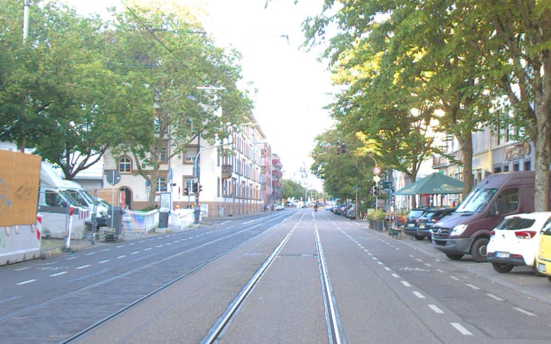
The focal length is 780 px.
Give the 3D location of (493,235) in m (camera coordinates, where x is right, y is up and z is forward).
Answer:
(5.32, -1.47, 18.62)

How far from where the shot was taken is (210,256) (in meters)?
23.6

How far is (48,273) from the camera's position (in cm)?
1917

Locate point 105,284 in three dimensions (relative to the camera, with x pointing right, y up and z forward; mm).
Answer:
(-3316, -2120, 15476)

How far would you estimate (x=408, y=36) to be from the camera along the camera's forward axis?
2499 cm

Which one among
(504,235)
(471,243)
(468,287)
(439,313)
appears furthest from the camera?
(471,243)

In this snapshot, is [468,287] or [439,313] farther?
[468,287]

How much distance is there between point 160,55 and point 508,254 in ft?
185

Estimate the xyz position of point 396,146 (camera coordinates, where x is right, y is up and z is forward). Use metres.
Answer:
(8.11, 1.62, 51.60)

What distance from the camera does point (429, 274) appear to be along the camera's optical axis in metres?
18.2

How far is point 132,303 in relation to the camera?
12.4 m

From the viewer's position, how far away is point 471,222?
2224 centimetres

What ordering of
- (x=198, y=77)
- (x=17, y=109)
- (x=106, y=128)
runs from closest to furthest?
(x=17, y=109), (x=106, y=128), (x=198, y=77)

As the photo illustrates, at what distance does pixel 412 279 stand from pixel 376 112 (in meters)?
31.0

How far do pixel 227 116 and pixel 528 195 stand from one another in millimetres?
57117

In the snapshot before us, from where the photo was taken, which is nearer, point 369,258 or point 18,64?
point 369,258

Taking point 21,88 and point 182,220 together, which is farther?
point 182,220

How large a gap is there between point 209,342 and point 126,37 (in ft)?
211

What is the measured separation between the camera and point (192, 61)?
233 feet

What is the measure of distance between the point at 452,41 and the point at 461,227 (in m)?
5.10

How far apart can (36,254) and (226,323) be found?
15371 mm

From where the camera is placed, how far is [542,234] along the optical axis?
1509 cm

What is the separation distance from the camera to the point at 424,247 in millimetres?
29745
